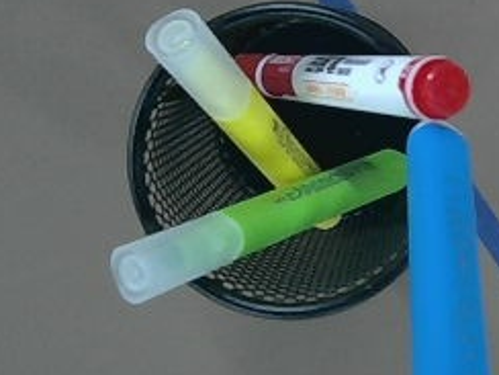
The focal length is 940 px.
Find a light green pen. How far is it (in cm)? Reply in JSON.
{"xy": [205, 244], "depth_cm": 25.9}
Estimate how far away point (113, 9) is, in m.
0.355
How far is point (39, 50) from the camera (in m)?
0.358
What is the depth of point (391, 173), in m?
0.333
